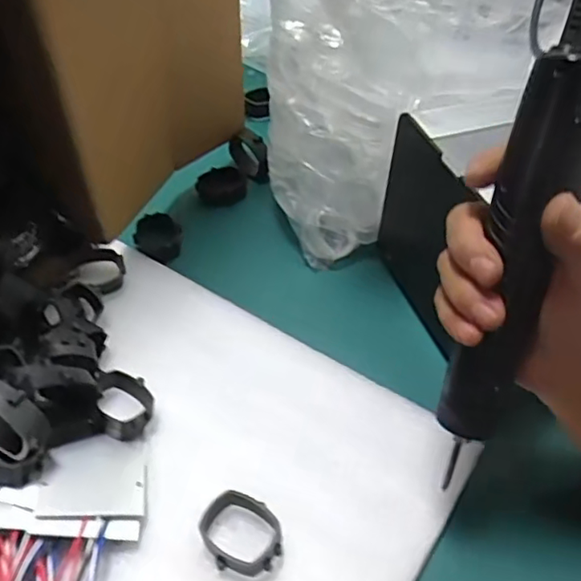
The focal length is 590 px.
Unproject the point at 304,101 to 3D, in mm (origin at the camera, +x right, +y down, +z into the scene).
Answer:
(12, -157, 490)

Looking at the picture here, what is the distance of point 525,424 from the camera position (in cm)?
42.6

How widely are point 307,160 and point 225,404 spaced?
0.217 m

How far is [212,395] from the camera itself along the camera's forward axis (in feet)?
1.407

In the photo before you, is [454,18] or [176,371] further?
[454,18]

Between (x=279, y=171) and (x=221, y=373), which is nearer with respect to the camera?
(x=221, y=373)

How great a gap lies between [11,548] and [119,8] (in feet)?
1.281

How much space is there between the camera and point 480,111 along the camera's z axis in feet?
1.386

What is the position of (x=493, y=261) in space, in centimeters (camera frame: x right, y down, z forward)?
(9.5, -1.4, 27.6)

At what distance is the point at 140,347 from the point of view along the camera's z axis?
45.0 centimetres

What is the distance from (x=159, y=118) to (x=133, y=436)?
0.968 ft

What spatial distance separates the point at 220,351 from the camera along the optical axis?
447 mm

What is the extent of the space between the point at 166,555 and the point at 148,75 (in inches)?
14.74

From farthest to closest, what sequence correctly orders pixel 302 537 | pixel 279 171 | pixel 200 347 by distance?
pixel 279 171, pixel 200 347, pixel 302 537

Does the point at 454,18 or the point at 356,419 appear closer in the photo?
the point at 356,419

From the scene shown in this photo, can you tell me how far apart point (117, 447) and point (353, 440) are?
0.514 feet

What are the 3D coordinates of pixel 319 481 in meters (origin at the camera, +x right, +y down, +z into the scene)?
(0.019, 0.125, 0.386)

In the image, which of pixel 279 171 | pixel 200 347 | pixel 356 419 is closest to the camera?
pixel 356 419

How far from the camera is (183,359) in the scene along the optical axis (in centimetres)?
44.3

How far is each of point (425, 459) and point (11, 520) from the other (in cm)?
25.4

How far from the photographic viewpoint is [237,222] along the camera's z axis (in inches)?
22.91

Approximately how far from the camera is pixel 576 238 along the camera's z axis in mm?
247

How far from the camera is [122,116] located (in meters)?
0.552
